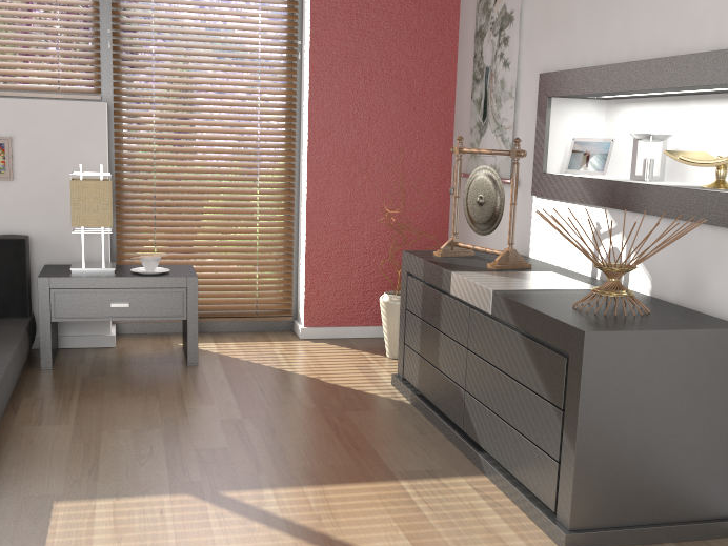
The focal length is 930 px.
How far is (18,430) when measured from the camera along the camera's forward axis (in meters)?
3.35

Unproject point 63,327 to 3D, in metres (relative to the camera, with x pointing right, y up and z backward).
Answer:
(-1.49, -0.27, -4.63)

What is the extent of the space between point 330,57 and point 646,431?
296cm

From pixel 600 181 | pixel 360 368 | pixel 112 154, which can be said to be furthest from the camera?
pixel 112 154

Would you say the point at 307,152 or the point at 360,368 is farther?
the point at 307,152

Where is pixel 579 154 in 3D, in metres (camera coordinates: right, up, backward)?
(0.88, 0.49, -3.86)

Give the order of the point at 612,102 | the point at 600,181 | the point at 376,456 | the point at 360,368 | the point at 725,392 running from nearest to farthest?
the point at 725,392 → the point at 376,456 → the point at 600,181 → the point at 612,102 → the point at 360,368

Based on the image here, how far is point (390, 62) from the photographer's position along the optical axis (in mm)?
4940

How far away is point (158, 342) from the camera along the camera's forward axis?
4832mm

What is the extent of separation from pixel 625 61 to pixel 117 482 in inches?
88.2

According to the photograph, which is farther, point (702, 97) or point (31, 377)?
point (31, 377)

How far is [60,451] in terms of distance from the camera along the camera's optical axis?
3146 mm

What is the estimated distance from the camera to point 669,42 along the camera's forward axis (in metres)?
3.06

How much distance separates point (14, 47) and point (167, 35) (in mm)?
746

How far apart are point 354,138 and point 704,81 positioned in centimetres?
237

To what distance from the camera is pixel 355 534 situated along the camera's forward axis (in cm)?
255

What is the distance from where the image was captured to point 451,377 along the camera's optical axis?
11.2 feet

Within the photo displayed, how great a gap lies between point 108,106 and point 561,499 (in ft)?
10.8

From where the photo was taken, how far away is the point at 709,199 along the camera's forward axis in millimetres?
2806

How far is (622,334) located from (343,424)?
4.59 ft

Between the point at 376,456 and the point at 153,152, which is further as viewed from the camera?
the point at 153,152

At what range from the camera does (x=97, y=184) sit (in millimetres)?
4287

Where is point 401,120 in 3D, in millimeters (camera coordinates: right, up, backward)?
(198, 807, -4997)
